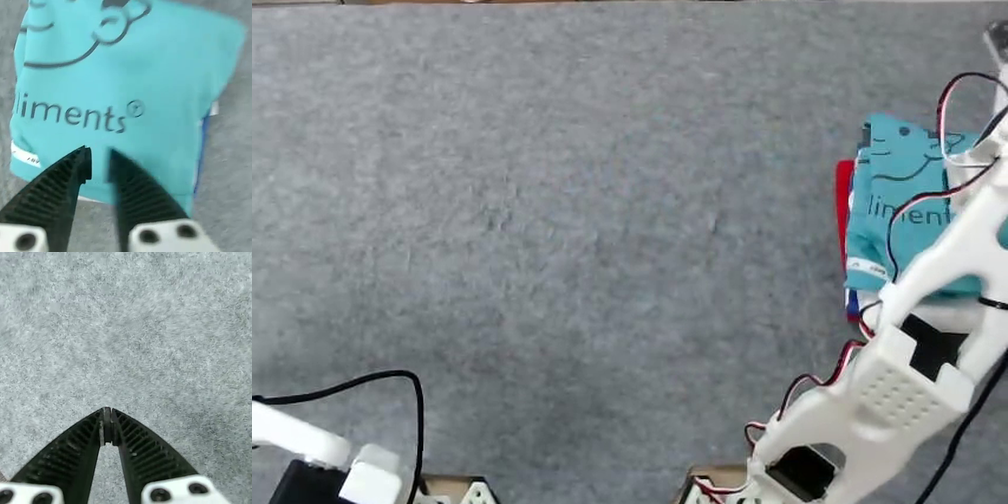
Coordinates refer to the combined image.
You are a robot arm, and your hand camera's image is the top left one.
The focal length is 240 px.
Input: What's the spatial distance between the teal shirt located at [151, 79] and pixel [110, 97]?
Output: 3.5 centimeters
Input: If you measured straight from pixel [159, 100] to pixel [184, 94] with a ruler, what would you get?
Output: 2.1 centimeters
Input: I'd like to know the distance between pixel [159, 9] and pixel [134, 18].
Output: 2.0 centimeters
